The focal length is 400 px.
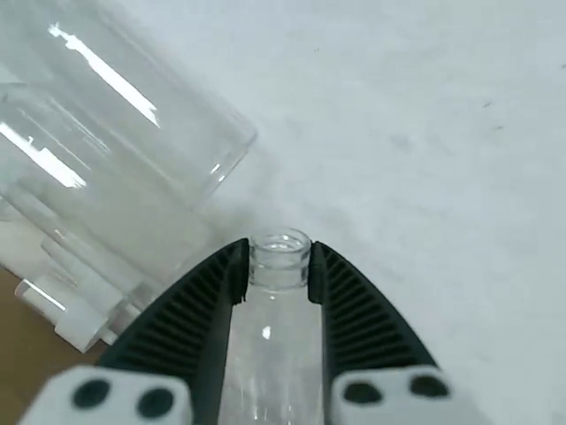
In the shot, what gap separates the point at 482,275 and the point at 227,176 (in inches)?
4.61

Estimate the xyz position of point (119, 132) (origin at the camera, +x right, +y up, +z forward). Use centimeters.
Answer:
(-7.5, 3.5, 17.4)

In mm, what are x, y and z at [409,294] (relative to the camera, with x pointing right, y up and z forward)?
(52, -36, 177)

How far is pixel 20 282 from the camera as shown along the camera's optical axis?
0.639 ft

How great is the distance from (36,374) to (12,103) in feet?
0.39

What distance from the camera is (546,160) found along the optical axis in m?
0.15

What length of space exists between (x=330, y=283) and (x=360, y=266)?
5.9 cm

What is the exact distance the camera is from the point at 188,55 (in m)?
0.16

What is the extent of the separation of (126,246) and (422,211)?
134 millimetres

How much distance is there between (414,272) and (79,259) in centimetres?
15.5

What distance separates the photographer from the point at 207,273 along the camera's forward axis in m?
0.12

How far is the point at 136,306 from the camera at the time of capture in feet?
0.64

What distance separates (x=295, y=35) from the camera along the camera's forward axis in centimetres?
15.6

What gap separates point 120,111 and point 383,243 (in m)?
0.13

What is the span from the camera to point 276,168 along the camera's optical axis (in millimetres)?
170

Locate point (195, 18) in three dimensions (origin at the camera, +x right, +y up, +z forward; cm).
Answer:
(-3.8, 7.7, 15.9)

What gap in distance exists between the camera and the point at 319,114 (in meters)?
0.16

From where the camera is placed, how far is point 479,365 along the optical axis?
0.594 feet
